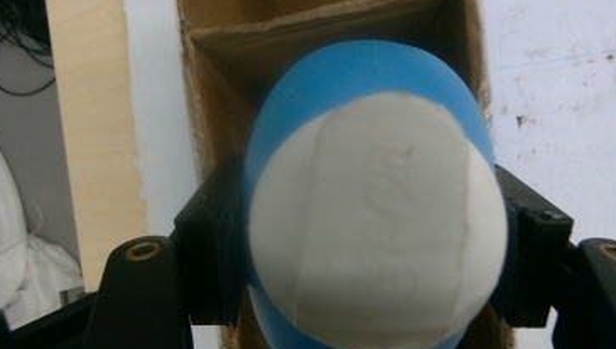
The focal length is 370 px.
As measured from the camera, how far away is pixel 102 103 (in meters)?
0.333

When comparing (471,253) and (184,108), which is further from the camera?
(184,108)

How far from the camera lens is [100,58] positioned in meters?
0.332

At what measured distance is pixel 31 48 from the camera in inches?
41.94

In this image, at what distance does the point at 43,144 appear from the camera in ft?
3.567

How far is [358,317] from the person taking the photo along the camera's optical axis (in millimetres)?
64

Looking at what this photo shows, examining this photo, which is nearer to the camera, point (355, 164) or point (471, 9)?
point (355, 164)

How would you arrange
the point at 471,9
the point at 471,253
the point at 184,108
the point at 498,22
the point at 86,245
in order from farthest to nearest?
1. the point at 86,245
2. the point at 184,108
3. the point at 498,22
4. the point at 471,9
5. the point at 471,253

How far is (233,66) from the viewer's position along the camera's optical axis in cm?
15.8

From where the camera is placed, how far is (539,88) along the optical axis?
0.262m

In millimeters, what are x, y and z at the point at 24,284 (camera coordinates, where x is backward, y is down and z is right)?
(-1041, 305, -788)

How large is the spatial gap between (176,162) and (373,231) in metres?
0.280

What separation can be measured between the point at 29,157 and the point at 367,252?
1326 millimetres

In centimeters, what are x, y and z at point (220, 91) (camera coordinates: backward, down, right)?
(-14.7, -3.3, -3.5)

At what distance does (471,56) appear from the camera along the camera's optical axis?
0.377 ft

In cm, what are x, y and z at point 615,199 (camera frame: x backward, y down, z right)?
(-25.6, 1.8, 22.2)

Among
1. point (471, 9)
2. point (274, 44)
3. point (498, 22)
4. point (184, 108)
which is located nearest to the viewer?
point (471, 9)

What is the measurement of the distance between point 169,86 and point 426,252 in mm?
298

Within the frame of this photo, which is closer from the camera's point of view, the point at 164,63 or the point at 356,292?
the point at 356,292

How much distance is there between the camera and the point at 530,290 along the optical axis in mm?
76

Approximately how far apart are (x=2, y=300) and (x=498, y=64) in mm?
1304

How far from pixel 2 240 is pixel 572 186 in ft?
4.321

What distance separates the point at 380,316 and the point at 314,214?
2.1 centimetres
